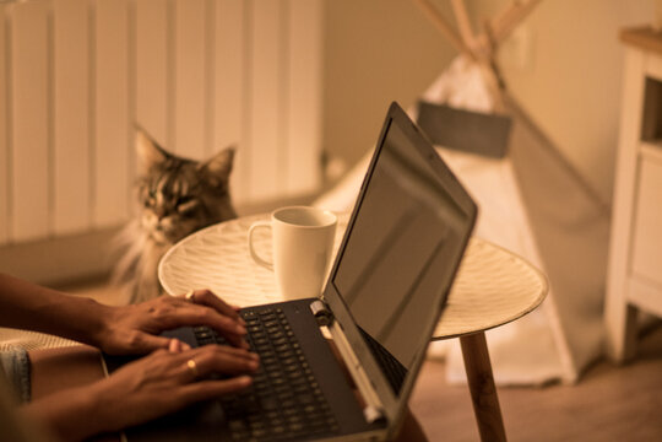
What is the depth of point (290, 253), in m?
1.813
